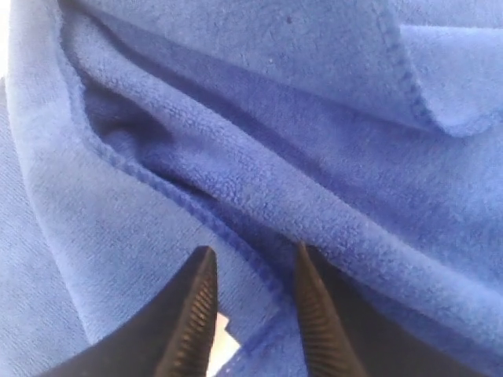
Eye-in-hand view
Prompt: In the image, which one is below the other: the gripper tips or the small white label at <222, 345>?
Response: the small white label at <222, 345>

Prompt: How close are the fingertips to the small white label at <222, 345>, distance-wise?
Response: 2.5 cm

